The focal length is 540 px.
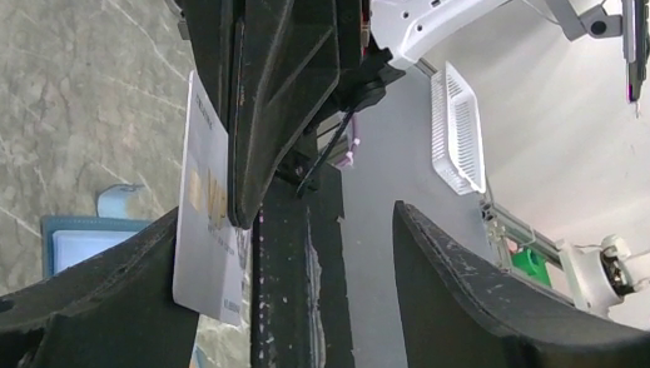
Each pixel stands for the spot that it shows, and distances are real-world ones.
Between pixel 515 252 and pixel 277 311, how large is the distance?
621 millimetres

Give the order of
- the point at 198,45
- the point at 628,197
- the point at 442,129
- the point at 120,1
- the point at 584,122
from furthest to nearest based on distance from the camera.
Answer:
the point at 628,197
the point at 584,122
the point at 442,129
the point at 120,1
the point at 198,45

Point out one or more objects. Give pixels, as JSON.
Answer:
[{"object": "silver card", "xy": [202, 208]}]

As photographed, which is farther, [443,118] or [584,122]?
[584,122]

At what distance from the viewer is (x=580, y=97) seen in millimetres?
1532

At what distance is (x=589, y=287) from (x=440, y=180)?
1.426 ft

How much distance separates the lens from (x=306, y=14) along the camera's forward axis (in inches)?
7.60

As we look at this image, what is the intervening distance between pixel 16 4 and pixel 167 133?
0.154 m

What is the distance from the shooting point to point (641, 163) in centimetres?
196.0

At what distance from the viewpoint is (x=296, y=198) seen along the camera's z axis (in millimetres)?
571

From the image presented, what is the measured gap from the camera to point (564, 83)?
4.775 feet

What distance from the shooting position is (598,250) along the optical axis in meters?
1.074

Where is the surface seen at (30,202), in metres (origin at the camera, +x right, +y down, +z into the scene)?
(-0.197, 0.012, 0.362)

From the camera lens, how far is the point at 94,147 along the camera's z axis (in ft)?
1.363

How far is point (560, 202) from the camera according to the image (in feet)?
7.359

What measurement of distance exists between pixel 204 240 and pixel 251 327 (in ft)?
1.129

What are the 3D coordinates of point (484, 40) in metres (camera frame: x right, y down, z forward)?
(0.379, -0.342, 1.266)

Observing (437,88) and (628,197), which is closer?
(437,88)
